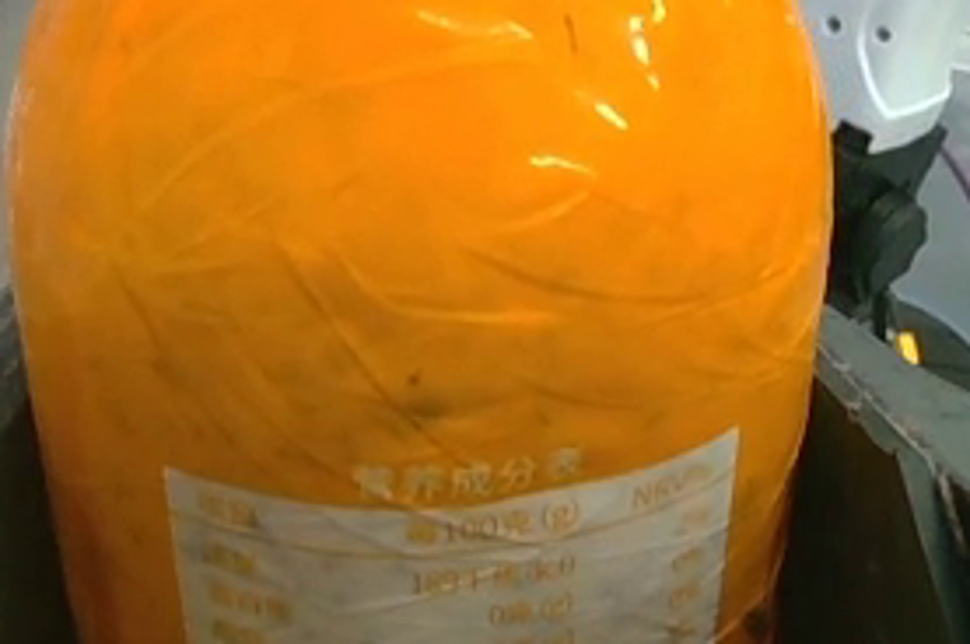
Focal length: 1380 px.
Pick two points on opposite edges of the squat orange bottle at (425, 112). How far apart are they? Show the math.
True span ≈ 5.6 cm
Edge pixels: (15, 112), (821, 112)
Apparent span = 821 - 15 = 806 px
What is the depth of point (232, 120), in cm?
8.0
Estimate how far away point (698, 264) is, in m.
0.085
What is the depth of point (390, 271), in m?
0.079
